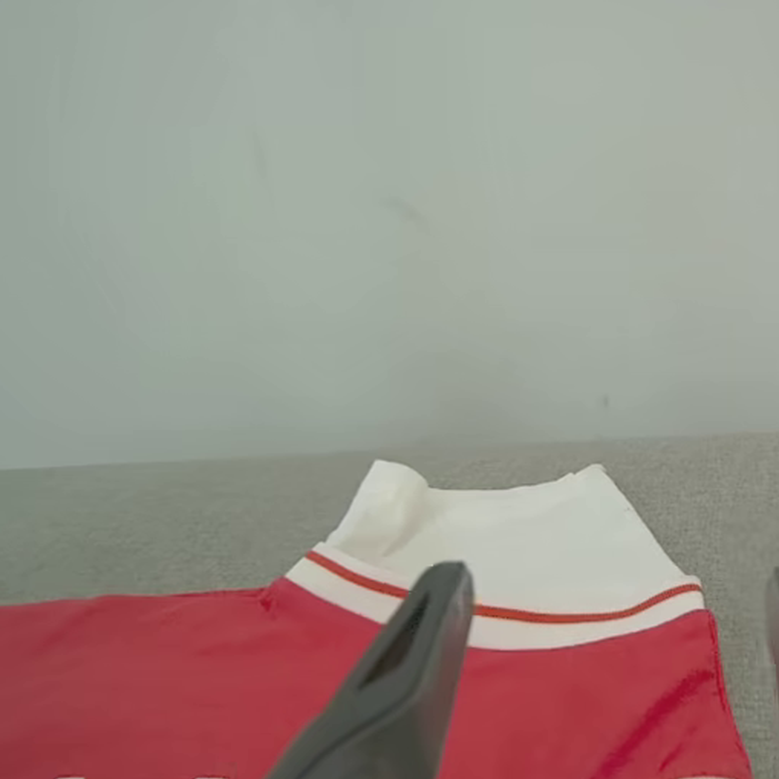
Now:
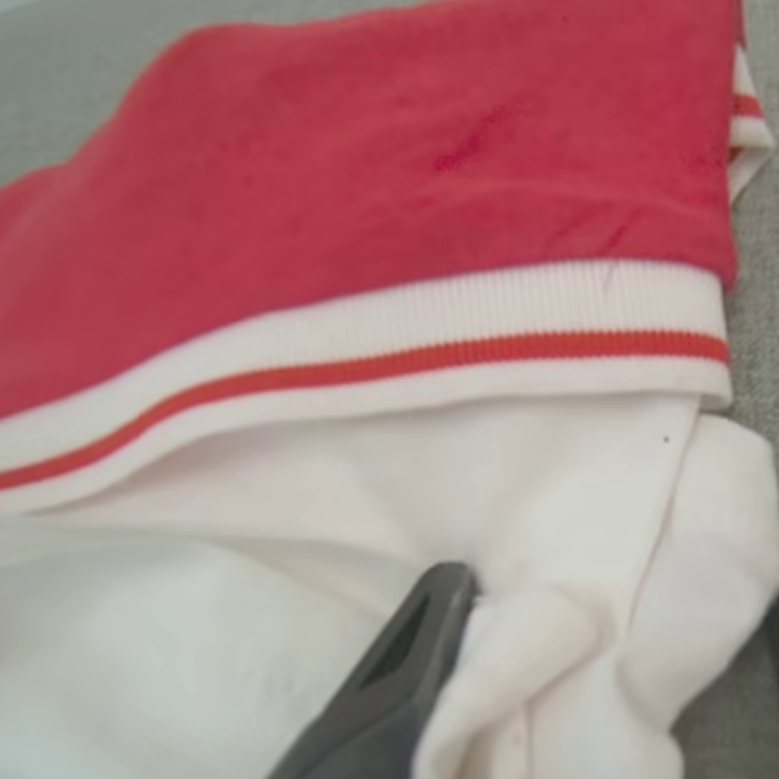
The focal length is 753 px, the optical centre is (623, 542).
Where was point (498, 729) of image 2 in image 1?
out of view
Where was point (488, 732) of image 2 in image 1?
out of view
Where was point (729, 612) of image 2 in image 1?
out of view
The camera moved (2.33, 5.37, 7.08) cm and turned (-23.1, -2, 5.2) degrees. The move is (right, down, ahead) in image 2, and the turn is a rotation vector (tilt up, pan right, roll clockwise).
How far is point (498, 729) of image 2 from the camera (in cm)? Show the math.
In image 1: out of view, so can't triangulate
Depth ≈ 8.4 cm
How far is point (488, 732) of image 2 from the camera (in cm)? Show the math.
In image 1: out of view, so can't triangulate
Depth ≈ 8.4 cm
